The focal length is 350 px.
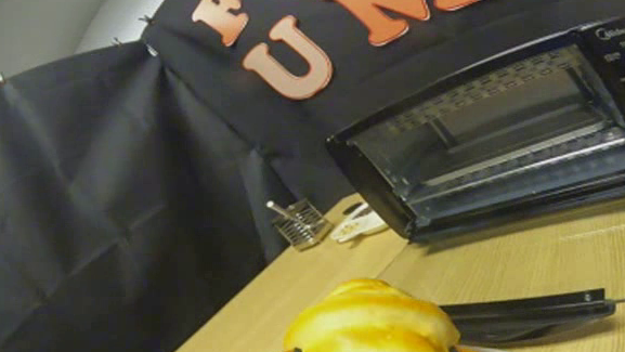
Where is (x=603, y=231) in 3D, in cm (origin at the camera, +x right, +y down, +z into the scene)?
(23.7, 4.2, 21.6)

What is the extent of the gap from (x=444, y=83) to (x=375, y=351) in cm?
25.0

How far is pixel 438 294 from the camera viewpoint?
300 mm

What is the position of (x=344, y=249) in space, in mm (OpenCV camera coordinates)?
(54, 144, 595)

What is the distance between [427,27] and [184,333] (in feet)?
3.77

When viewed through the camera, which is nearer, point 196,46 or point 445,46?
point 445,46

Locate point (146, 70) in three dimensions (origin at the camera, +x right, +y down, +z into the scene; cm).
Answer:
(-64.0, -47.6, 119.5)

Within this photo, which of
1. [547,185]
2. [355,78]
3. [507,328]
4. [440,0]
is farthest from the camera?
[355,78]

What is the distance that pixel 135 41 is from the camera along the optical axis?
1.20 meters

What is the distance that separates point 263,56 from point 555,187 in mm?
987

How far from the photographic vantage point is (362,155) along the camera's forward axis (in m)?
0.38

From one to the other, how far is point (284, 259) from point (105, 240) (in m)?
0.56

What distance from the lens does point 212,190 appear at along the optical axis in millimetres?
1197

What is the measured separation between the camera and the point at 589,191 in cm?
23.9

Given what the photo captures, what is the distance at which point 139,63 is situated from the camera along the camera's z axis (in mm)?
1184

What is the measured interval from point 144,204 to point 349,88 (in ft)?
2.37

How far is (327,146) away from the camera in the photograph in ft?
1.26

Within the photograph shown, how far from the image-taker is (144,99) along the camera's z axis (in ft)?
3.78

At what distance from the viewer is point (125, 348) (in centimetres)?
78.8

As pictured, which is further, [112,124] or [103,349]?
[112,124]

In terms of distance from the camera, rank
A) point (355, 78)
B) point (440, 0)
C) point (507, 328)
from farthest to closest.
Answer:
point (355, 78)
point (440, 0)
point (507, 328)

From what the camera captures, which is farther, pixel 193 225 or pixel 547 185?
pixel 193 225

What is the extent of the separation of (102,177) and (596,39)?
3.799ft
